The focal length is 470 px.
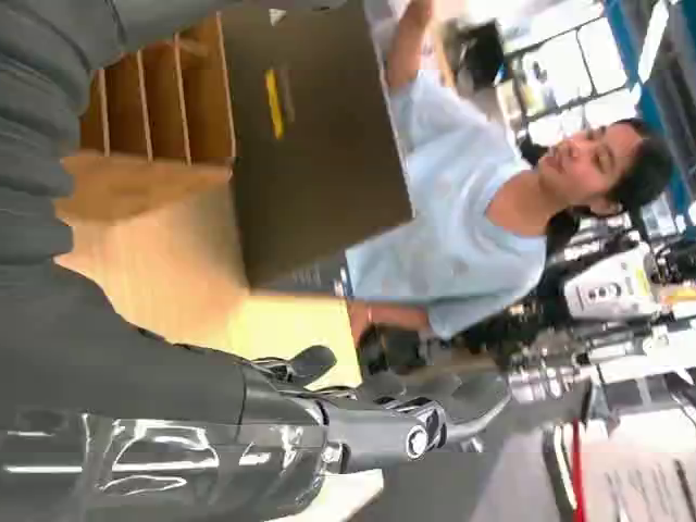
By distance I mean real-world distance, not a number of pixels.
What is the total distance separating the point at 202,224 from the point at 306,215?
12.1cm

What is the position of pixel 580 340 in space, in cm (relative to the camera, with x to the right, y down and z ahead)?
(106.1, 36.5, 205.4)

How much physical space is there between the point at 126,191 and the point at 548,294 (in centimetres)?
203.5

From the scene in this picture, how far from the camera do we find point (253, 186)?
0.542 meters

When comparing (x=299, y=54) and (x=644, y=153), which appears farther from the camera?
(x=644, y=153)

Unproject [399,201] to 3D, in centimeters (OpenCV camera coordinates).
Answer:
(4.3, -4.8, 38.3)

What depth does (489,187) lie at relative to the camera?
0.888 meters

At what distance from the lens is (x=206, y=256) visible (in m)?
0.505

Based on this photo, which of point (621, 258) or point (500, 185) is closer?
point (500, 185)

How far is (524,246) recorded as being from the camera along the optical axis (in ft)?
2.910

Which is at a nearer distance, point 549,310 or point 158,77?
point 158,77

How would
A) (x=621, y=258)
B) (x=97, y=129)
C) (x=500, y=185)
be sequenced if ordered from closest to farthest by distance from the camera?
(x=97, y=129), (x=500, y=185), (x=621, y=258)

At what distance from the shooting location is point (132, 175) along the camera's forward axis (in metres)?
0.333

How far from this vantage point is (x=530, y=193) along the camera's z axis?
855 millimetres

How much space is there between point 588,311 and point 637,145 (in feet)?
4.482

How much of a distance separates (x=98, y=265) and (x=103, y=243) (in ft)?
0.072

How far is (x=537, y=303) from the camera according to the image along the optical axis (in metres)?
2.139

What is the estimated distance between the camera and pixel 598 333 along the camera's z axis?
202.0 centimetres

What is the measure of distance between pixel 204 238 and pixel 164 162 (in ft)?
0.626

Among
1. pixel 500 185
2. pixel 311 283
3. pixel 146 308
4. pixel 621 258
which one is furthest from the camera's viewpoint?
pixel 621 258

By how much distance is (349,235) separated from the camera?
423 mm

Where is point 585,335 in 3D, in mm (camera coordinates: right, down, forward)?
(1081, 339, 2042)

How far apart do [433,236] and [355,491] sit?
0.478m
